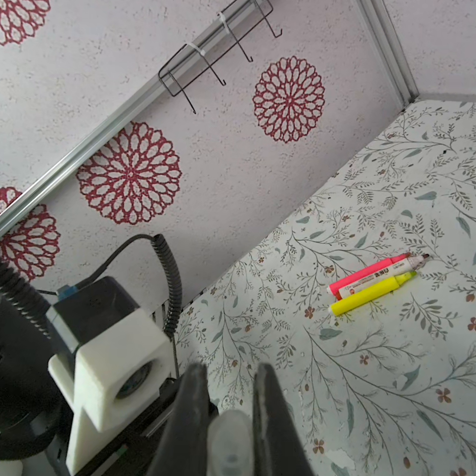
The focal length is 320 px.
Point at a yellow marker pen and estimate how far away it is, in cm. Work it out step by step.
Position in the image: (383, 288)
Opposite edges: (331, 311), (416, 272)
Span in the image = sqrt((416 - 331)^2 + (311 - 272)^2) = 94 px
True span ≈ 11.9 cm
Depth = focal length * true span / span in the image = 320 * 11.9 / 94 = 40.5 cm
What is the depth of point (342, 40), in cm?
70.0
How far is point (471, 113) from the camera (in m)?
0.567
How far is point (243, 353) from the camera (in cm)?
51.2
